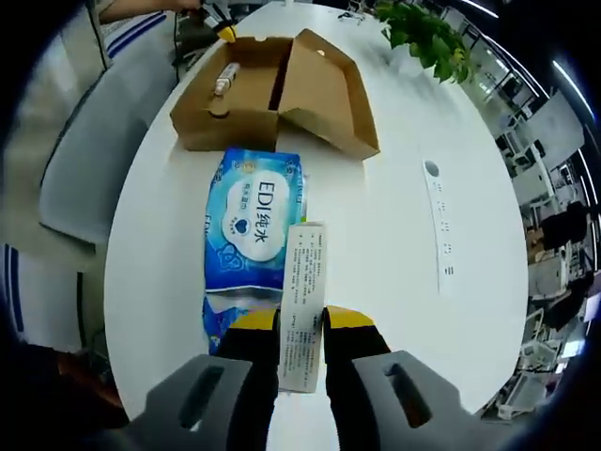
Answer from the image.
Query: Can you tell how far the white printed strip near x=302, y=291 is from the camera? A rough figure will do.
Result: About 12 centimetres.
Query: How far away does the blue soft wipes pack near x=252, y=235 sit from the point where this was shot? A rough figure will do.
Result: About 22 centimetres.
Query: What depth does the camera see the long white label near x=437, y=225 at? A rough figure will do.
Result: About 30 centimetres.
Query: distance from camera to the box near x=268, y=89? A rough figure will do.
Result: About 34 centimetres.
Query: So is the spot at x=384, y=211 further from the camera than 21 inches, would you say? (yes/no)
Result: No.
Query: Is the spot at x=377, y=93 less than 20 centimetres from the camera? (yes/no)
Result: No.
